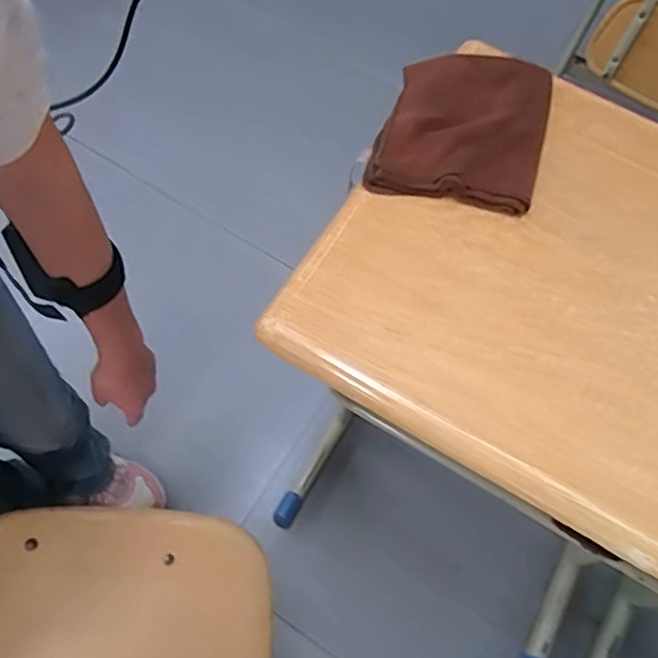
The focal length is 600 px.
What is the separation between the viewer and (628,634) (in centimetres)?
108.7

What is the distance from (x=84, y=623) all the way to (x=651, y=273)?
2.247 ft

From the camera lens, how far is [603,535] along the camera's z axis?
43.3 centimetres

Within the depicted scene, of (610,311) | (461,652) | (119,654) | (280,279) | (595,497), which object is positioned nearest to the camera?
(595,497)

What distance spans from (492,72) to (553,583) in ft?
2.878

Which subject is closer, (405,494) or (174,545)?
(174,545)

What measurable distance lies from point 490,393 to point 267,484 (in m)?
0.793

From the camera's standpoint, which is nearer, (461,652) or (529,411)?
(529,411)

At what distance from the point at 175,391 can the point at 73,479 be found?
0.920ft

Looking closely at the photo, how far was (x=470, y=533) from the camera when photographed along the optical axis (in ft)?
3.652

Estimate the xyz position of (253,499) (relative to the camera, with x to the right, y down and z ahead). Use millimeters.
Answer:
(-146, 328, 1160)

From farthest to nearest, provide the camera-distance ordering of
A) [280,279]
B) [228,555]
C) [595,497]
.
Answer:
[280,279]
[228,555]
[595,497]

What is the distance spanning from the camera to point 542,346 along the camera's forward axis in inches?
19.18

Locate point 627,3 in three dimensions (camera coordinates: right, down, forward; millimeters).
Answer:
(497, -542, 1005)

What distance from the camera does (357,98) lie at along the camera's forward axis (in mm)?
1918

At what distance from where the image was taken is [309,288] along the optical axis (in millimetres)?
499

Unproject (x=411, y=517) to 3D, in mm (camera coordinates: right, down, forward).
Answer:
(155, 357, 1141)

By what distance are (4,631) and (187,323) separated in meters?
0.739

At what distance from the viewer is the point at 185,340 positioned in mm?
1284

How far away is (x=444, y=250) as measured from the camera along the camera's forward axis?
1.722 feet

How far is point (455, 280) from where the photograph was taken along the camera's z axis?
512 millimetres

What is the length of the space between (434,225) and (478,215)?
0.042m
